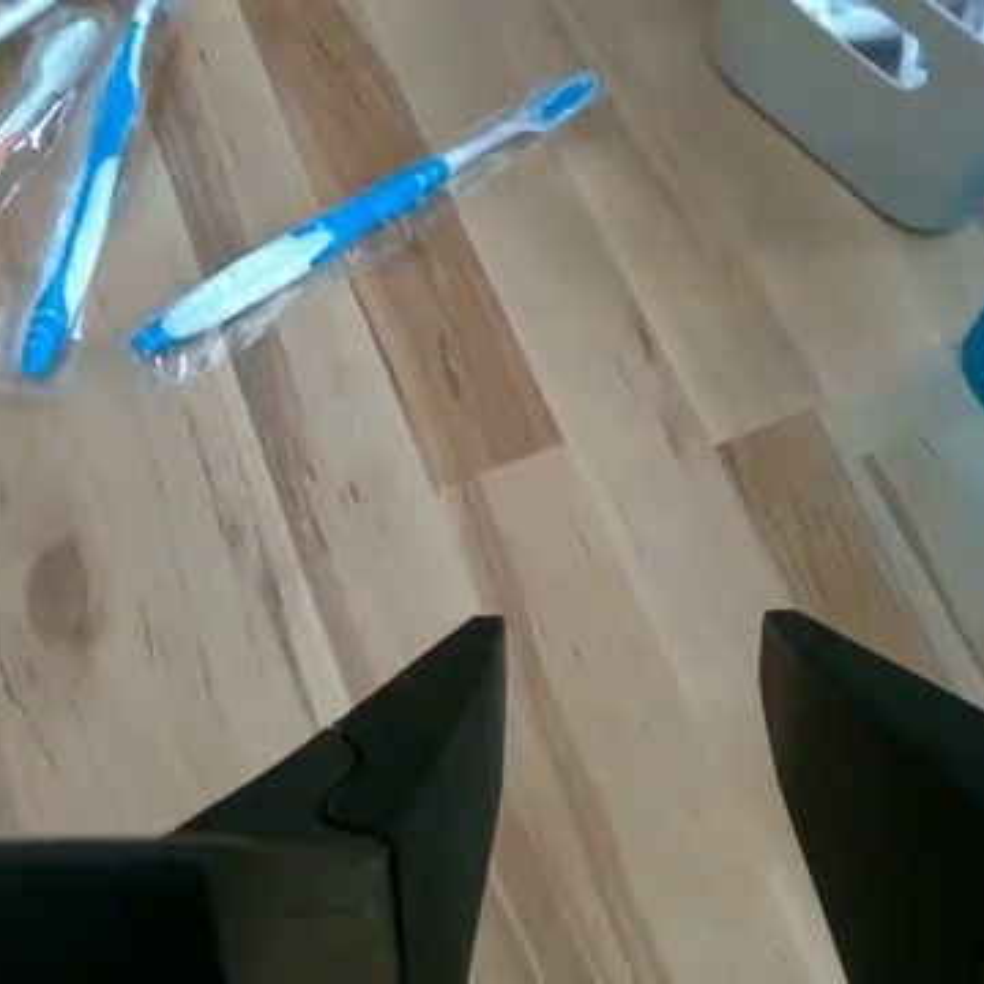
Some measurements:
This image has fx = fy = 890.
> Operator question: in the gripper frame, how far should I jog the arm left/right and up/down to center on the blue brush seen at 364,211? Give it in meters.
The sideways and vertical offset from the gripper's axis to the blue brush seen at 364,211 is 0.077 m left and 0.040 m up.
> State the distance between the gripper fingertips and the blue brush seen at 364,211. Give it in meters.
Measured from the fingertips, the blue brush seen at 364,211 is 0.230 m away.
